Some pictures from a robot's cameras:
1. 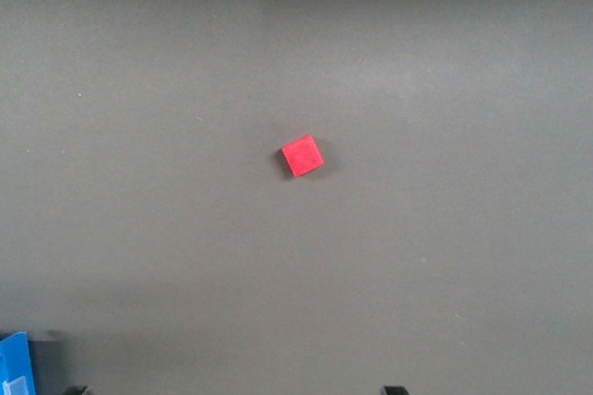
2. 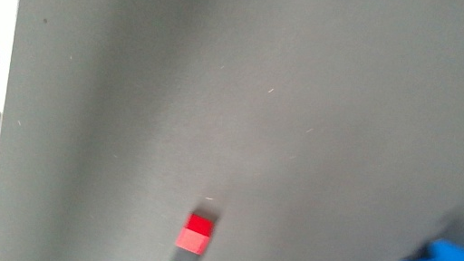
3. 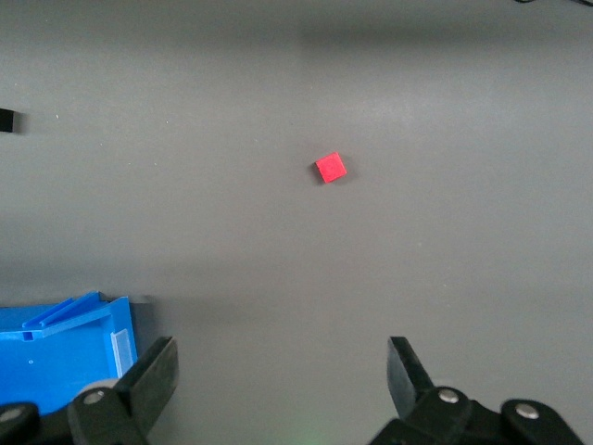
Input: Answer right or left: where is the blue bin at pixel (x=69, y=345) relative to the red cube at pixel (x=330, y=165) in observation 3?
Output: left
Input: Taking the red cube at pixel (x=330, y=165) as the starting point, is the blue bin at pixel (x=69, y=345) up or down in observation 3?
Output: down
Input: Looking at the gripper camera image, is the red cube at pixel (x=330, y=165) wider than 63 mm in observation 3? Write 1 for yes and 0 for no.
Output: 0
